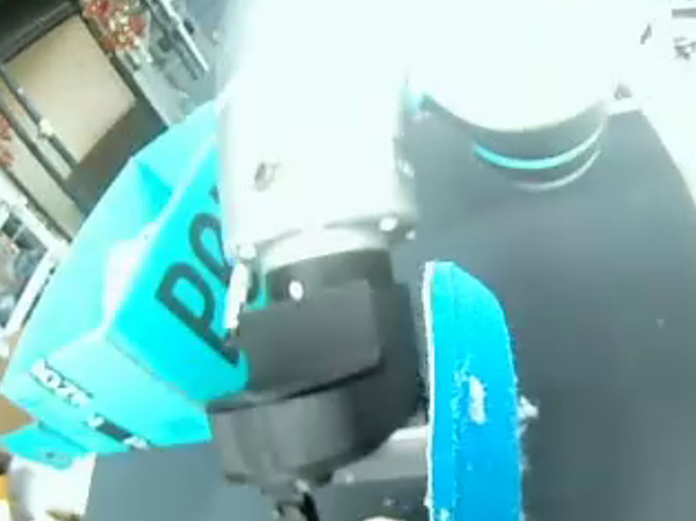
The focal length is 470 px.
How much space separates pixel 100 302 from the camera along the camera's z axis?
57.4 cm

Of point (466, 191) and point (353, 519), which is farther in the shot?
point (466, 191)

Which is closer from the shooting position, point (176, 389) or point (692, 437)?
point (692, 437)

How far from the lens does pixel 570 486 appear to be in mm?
208

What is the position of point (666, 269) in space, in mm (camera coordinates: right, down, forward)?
(212, -2, 265)

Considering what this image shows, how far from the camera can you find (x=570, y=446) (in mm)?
223

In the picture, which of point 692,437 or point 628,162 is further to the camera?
point 628,162

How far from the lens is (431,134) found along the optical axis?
0.52m

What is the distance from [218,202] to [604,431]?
1.235ft

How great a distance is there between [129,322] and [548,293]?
30.2 centimetres

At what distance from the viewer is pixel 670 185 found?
31.1cm

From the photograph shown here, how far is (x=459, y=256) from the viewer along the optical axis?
36.4 cm

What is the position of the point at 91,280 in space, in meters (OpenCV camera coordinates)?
(-0.355, 0.005, 0.574)

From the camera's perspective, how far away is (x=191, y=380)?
1.180 ft

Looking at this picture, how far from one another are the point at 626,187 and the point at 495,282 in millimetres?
140

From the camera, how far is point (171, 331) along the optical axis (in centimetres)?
35.4

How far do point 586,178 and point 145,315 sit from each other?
370 millimetres
